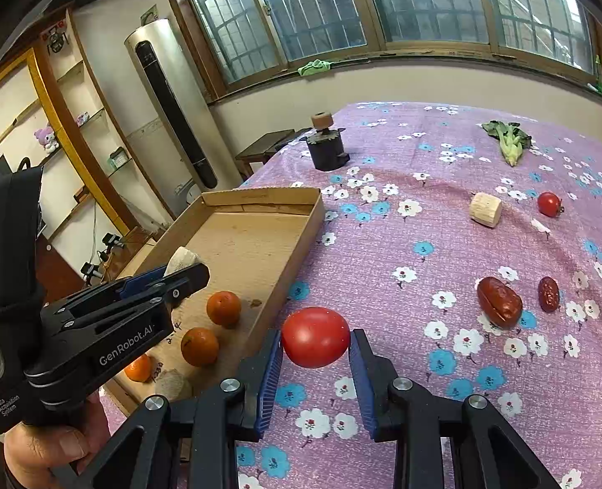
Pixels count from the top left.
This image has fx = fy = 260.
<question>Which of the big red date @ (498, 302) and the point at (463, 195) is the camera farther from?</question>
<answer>The point at (463, 195).</answer>
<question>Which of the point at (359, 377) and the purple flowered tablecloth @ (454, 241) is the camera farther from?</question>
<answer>The purple flowered tablecloth @ (454, 241).</answer>
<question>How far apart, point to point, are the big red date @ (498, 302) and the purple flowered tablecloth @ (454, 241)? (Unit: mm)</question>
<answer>Roughly 92 millimeters.</answer>
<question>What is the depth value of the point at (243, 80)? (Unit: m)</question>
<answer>Roughly 1.657 meters.</answer>
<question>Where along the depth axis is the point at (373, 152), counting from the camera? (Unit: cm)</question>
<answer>Roughly 41.2 centimeters.</answer>
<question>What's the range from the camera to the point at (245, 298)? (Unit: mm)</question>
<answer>Roughly 252 millimeters.</answer>
